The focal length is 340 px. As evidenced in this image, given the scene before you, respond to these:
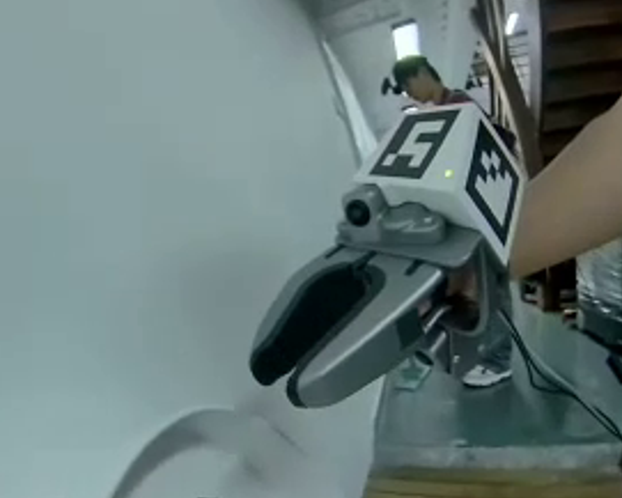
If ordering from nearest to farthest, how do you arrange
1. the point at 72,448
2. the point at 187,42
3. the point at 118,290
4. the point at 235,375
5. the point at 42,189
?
the point at 72,448, the point at 42,189, the point at 118,290, the point at 235,375, the point at 187,42

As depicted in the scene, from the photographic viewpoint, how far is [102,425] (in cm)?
20.4

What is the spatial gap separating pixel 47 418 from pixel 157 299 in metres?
0.16

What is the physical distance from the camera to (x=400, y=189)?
23.0cm

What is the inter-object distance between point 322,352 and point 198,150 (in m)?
0.36

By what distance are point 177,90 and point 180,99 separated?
0.051 feet

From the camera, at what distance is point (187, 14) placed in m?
0.55

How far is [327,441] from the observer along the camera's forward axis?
0.78m

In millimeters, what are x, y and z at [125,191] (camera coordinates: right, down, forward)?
(-165, -61, 295)

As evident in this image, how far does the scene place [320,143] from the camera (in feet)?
4.22

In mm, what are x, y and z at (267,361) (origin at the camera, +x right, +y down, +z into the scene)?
(-26, 74, 229)

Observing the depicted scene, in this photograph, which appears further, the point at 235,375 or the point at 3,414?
the point at 235,375

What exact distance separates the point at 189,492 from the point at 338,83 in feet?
7.86

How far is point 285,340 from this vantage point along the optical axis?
0.24 m

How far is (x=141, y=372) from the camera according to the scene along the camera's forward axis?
0.26 meters

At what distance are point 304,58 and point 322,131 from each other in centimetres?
40.7

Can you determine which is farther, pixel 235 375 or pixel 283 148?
pixel 283 148

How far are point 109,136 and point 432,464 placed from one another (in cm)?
153.7

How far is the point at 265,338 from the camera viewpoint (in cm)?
23.3

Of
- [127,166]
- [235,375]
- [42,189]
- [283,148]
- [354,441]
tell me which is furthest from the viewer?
[354,441]

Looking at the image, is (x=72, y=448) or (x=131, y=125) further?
(x=131, y=125)

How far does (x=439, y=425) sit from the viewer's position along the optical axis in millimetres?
1476

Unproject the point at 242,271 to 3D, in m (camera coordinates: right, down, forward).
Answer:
(-0.093, 0.031, 0.489)
